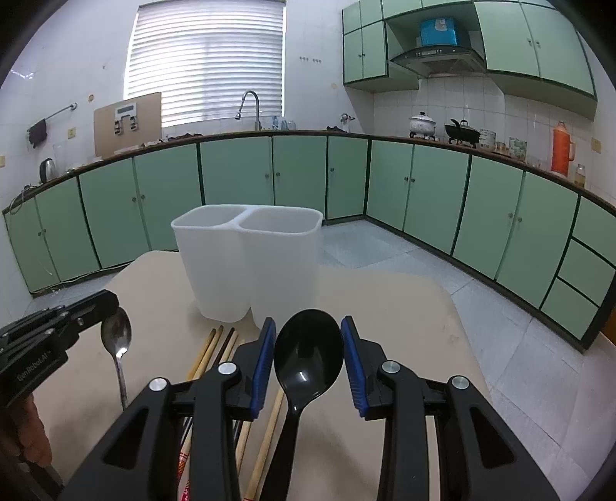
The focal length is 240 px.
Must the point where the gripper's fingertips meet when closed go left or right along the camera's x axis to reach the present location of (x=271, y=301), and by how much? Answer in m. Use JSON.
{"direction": "left", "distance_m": 0.036}

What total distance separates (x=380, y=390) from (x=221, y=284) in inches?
7.83

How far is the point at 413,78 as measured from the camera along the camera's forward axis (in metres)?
1.540

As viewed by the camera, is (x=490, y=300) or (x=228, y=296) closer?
(x=228, y=296)

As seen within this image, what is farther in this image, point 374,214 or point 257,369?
point 374,214

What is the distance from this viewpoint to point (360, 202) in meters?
2.037

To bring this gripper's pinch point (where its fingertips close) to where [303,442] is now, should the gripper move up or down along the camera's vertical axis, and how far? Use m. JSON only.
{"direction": "down", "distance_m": 0.102}

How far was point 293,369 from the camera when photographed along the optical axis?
10.2 centimetres

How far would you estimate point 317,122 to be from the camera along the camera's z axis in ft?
6.682

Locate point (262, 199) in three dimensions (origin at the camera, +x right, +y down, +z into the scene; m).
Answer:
(-0.314, -0.434, 1.575)

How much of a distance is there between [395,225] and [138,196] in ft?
6.227

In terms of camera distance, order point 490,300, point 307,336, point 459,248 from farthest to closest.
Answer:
1. point 459,248
2. point 490,300
3. point 307,336

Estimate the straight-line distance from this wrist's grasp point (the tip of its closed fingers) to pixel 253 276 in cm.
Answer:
10.3

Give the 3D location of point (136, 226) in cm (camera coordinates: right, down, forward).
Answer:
(-111.7, -23.9, 123.4)

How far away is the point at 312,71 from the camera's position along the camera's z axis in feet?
5.731

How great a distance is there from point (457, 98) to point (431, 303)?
6.897ft

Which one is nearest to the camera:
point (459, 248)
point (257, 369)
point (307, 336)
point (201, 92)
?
point (257, 369)

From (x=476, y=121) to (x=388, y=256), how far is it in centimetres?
139.5

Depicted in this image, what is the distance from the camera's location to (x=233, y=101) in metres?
1.609

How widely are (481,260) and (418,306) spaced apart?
1.290 m

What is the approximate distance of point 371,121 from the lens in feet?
7.534

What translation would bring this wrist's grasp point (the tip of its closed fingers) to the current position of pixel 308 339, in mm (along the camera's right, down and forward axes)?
(-1, 0, -19)

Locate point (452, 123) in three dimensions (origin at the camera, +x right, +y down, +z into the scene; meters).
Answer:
(1.243, -1.196, 1.481)

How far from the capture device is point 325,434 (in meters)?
0.150

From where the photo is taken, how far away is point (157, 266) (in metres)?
0.375

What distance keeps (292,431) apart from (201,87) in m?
2.208

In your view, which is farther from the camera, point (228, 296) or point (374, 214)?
point (374, 214)
